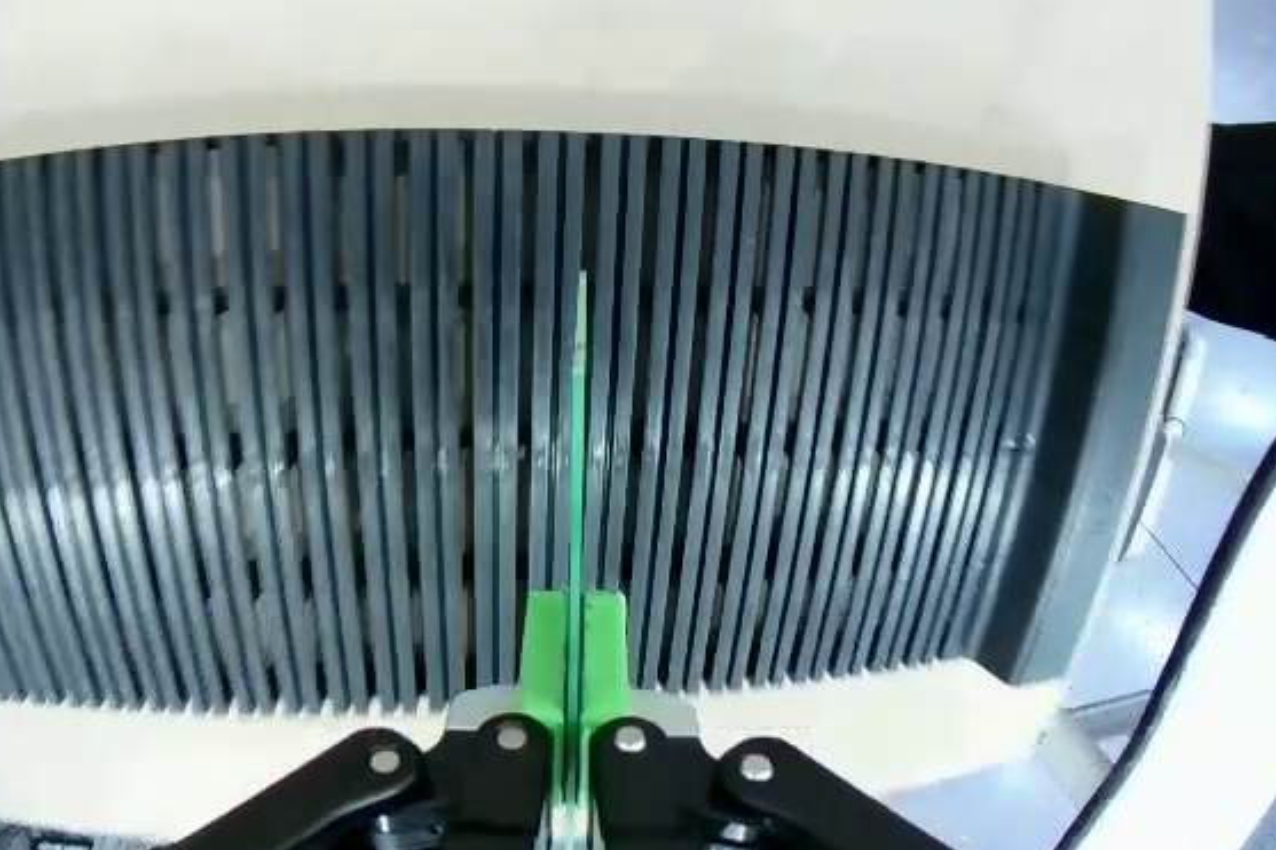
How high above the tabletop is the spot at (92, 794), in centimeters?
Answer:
around 0.0 cm
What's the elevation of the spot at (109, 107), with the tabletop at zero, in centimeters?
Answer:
around 0.0 cm
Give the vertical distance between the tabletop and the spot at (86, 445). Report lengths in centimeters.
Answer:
around 2.2 cm
